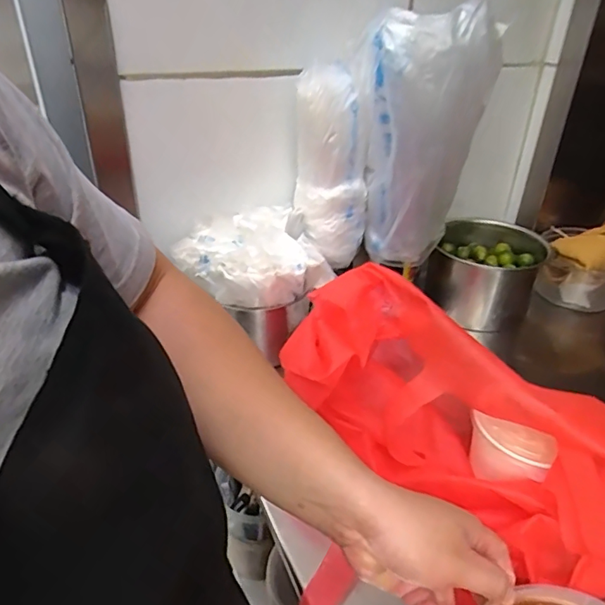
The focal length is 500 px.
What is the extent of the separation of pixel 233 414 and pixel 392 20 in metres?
0.455

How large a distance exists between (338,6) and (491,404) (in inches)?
18.18

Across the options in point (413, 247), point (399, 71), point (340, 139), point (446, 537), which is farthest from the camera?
point (413, 247)

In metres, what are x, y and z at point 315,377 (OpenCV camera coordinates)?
(0.012, 0.070, 0.462)

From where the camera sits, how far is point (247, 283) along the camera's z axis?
55.0 centimetres

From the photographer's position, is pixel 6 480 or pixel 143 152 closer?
pixel 6 480

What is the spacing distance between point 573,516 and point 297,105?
495 millimetres

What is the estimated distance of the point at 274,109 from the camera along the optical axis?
24.32 inches

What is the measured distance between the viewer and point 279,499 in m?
0.335

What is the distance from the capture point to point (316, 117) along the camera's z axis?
1.899 feet

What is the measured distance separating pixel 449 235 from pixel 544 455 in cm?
48.2

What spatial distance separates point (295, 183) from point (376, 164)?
10.7 centimetres

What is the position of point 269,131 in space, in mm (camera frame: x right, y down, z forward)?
(-42, -219, 639)

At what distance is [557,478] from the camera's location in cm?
38.9

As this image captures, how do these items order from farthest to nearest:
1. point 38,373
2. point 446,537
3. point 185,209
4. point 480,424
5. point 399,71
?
point 185,209 → point 399,71 → point 480,424 → point 446,537 → point 38,373

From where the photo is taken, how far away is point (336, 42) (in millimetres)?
575

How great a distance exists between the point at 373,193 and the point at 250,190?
171 millimetres

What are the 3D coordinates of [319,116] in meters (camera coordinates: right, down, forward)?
(0.019, -0.215, 0.575)

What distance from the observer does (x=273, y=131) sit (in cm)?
63.7

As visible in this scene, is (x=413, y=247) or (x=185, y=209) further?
(x=185, y=209)

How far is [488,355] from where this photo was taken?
1.469 feet

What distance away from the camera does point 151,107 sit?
67.9 centimetres

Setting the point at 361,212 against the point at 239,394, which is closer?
the point at 239,394
